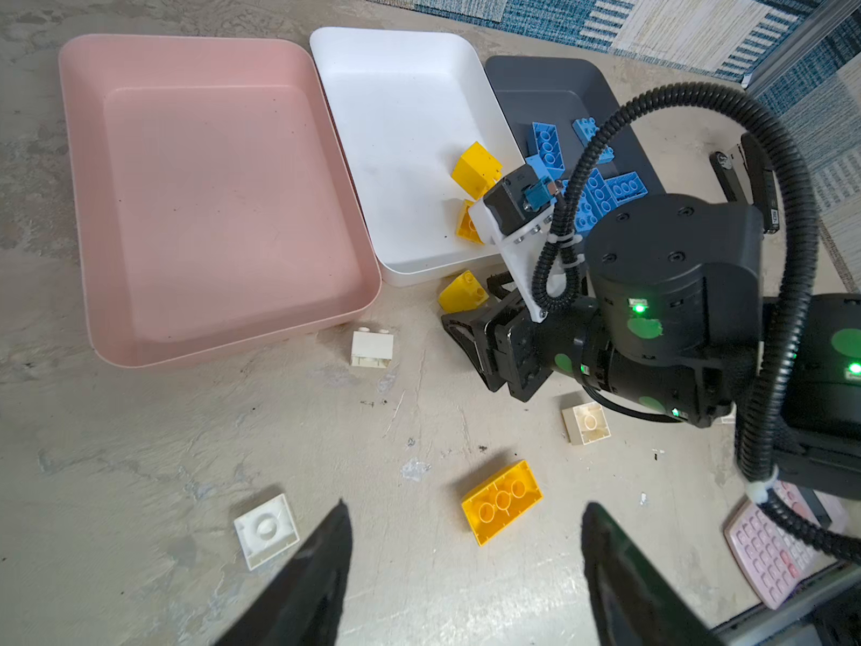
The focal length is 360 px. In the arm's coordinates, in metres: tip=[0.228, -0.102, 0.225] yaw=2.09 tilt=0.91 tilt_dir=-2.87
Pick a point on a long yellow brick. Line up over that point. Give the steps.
Long yellow brick: pixel (501, 500)
Where the gripper would land: (380, 494)
Offset right in the image ≈ 0.094 m
Offset up in the image ≈ -0.007 m
Image right, in the arm's axes = (cos(yaw), sin(yaw)) = (cos(2.09), sin(2.09)) = (-0.496, 0.868)
Image up, in the arm's axes = (-sin(yaw), cos(yaw)) = (-0.868, -0.496)
Move = offset right · image right + offset up · image up = 0.094 · (-0.496, 0.868) + (-0.007) · (-0.868, -0.496) = (-0.041, 0.085) m
Goal = tip + move = (0.228, -0.102) + (-0.041, 0.085) = (0.187, -0.017) m
Length of the move = √((-0.041)² + 0.085²) = 0.094 m
Lined up to begin with (within 0.02 m)? 0.094 ≥ 0.02, so no
